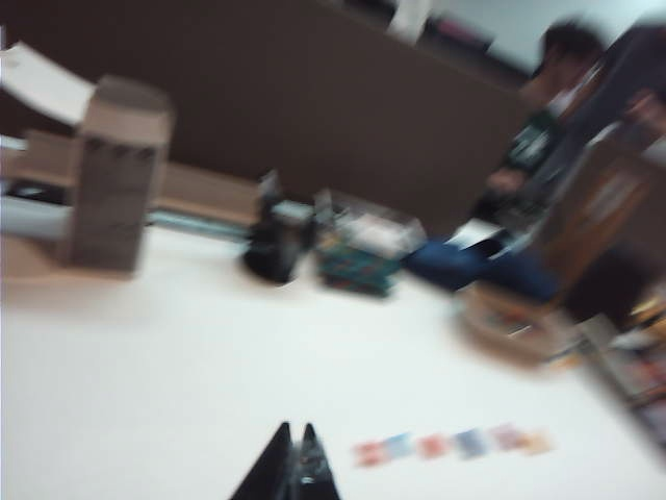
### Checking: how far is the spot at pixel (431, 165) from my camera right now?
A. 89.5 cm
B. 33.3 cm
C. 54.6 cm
A.

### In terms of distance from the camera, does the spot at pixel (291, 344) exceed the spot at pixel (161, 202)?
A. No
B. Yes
A.

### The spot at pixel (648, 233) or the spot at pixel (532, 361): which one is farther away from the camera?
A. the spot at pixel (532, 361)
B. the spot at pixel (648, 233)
B.

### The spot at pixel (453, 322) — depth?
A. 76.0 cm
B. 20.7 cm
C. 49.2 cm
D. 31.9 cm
A.

